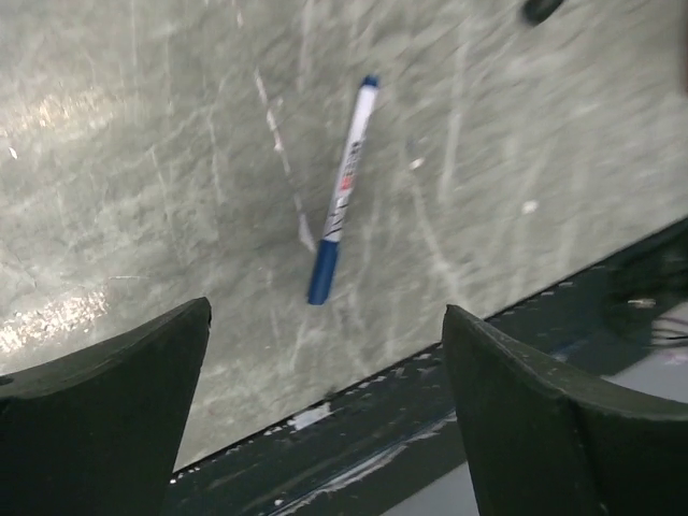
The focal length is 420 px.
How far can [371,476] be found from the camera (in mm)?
319

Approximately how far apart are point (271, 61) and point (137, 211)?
0.358 ft

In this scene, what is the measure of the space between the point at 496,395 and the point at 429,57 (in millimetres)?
232

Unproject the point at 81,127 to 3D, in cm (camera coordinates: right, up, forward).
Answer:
(-12.9, 6.6, 20.6)

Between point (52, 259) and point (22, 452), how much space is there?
0.186 metres

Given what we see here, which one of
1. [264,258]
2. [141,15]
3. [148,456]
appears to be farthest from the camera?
[264,258]

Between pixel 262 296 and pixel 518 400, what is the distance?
0.195 metres

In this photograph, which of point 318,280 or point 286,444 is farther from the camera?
point 286,444

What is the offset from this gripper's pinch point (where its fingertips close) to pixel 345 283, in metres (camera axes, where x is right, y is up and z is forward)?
(0.008, 0.003, 0.129)

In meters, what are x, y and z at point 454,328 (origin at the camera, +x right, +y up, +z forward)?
(0.035, -0.021, 0.132)

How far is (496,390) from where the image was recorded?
0.096 m

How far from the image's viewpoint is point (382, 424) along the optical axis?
31.3 centimetres

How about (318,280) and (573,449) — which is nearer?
(573,449)

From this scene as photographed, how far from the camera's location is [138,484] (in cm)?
9.8

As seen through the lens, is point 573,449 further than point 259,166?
No

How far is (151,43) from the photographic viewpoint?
8.20 inches

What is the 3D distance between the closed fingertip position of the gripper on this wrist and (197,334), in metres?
0.044

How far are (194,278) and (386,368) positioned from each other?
0.493 ft

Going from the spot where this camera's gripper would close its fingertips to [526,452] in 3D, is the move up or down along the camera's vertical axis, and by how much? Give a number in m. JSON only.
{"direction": "down", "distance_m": 0.019}

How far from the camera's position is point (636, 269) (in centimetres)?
37.6

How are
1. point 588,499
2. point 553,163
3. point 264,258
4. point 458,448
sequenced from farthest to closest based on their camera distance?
point 458,448
point 553,163
point 264,258
point 588,499

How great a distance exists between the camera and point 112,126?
210 millimetres

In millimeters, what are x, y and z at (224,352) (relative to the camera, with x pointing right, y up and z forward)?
(-73, -56, 259)

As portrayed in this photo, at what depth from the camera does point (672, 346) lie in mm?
428

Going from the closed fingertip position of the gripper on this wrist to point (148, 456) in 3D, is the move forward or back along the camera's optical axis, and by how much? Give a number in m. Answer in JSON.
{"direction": "back", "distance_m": 0.046}

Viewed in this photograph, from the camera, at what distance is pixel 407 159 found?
0.274 meters

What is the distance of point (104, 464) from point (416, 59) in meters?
0.261
